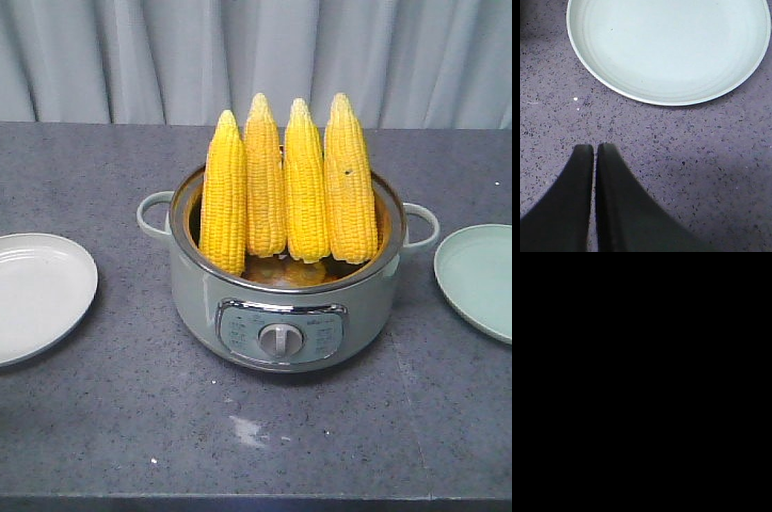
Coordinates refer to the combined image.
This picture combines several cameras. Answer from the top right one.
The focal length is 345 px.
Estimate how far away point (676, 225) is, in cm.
7.3
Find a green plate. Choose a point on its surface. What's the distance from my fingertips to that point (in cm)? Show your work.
Where the fingertips would meet: at (596, 170), depth ≈ 12.0 cm
Green plate: at (669, 19), depth ≈ 35.7 cm
Ahead = object depth - fingertip depth = 35.7 - 12.0 = 23.7 cm
Right of the fingertips ≈ 7.5 cm
Down from the fingertips ≈ -9.6 cm
Total distance = sqrt(ahead^2 + right^2 + down^2) = sqrt(23.7^2 + 7.5^2 + (-9.6)^2) = 26.6 cm
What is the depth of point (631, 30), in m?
0.353
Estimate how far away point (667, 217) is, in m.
0.076
